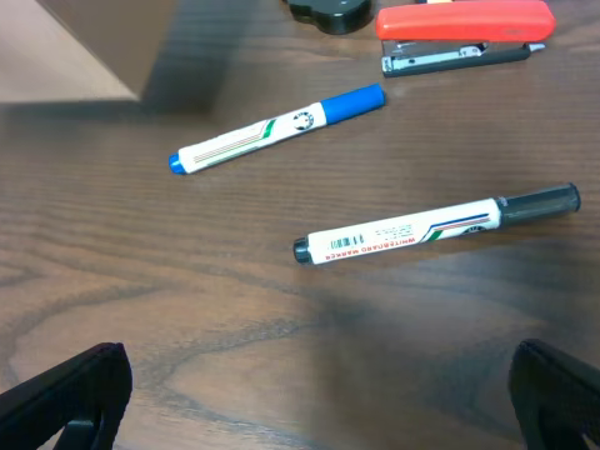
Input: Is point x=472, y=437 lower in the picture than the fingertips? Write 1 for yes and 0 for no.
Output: 1.
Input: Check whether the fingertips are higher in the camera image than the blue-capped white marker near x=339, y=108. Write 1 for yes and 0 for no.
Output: 0.
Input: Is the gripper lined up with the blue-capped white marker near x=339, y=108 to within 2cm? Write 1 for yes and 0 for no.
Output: 0
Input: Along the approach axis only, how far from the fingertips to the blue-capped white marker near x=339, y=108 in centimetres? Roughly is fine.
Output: 18cm.
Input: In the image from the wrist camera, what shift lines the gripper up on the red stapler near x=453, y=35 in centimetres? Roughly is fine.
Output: 8cm right and 7cm up.
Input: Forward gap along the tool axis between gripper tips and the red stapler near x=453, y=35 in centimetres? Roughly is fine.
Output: 20cm.
